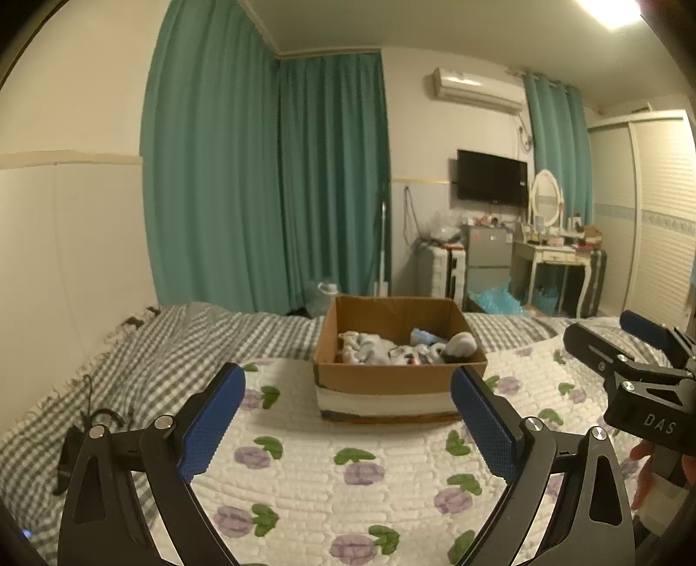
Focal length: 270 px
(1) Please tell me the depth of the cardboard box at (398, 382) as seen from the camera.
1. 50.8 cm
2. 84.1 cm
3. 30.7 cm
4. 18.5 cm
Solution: 3
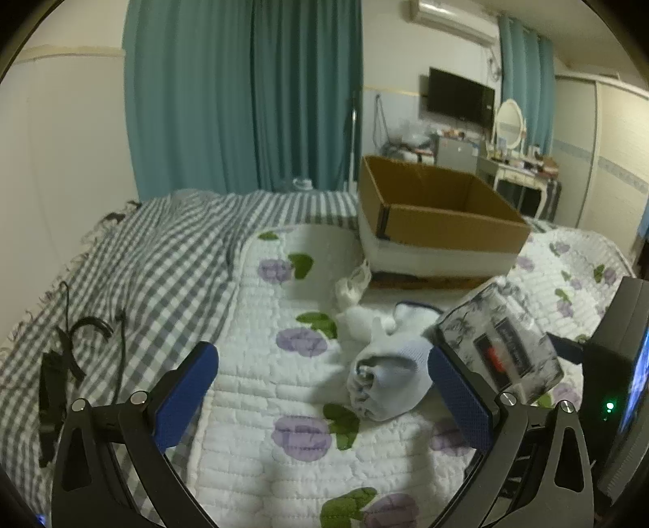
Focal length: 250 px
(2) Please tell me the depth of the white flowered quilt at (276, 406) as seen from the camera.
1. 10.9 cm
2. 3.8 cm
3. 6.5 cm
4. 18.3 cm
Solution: 4
